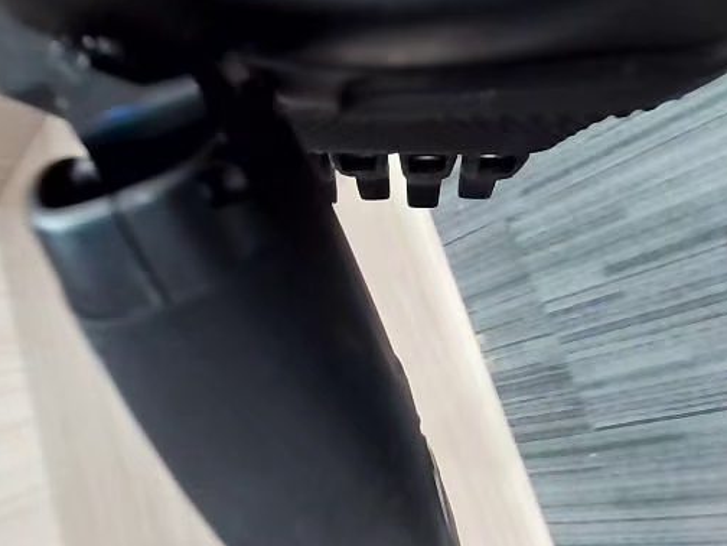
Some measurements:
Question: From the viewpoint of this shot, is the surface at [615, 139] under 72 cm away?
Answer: Yes

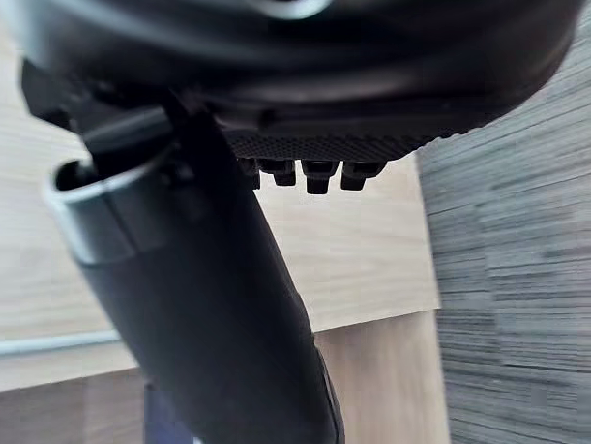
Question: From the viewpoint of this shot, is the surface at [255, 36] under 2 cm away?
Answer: No

